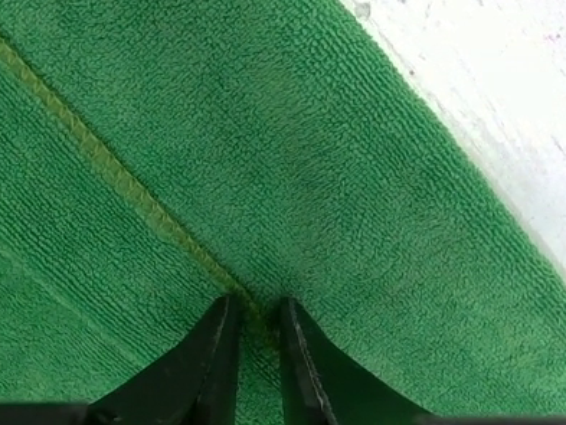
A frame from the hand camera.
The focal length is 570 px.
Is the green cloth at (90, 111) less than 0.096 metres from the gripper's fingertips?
yes

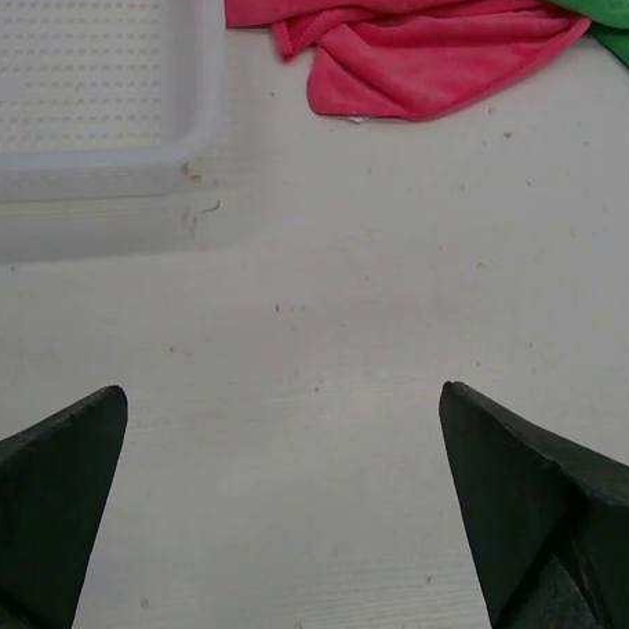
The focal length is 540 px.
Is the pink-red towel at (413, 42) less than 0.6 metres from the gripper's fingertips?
yes

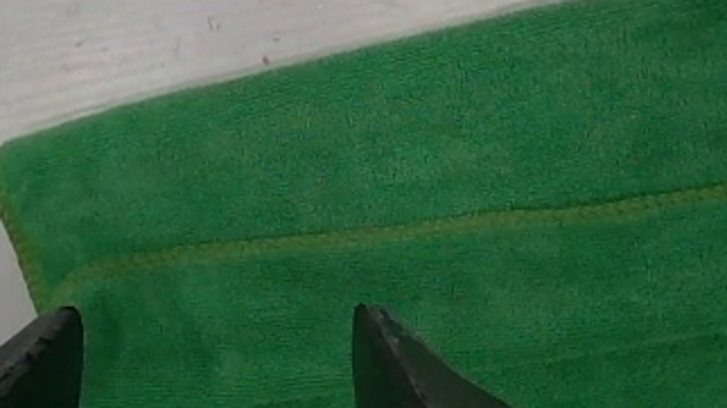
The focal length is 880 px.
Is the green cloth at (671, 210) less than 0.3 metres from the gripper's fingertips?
yes

